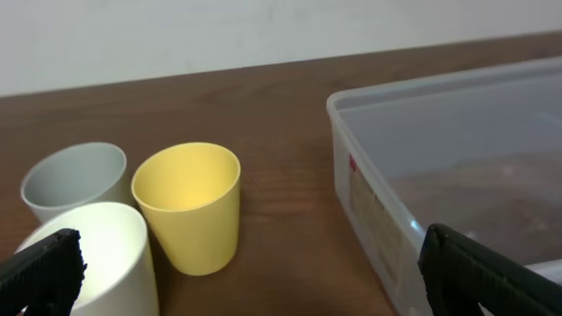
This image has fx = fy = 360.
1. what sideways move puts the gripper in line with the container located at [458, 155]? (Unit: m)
right: 0.22 m
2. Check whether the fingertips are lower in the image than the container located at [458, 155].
yes
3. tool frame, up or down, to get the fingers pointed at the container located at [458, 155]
down
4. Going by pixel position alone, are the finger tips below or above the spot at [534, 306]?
above
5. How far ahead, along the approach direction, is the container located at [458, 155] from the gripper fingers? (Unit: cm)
24 cm
